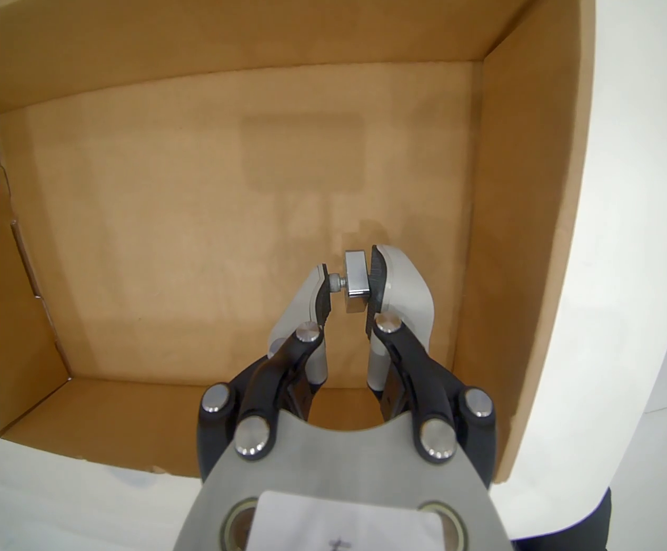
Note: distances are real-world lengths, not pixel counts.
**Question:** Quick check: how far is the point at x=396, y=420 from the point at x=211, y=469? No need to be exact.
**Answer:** around 47 millimeters

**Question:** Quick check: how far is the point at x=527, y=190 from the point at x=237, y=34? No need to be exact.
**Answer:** around 137 millimeters

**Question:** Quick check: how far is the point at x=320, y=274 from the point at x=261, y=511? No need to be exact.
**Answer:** around 87 millimeters

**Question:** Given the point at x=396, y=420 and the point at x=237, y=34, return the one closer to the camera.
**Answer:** the point at x=396, y=420

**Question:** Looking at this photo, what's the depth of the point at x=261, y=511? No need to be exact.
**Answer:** around 48 millimeters

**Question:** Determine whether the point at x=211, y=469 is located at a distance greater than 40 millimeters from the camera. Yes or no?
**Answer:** yes

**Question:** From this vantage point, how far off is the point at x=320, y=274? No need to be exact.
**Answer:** around 121 millimeters

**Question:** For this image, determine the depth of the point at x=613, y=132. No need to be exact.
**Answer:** around 125 millimeters

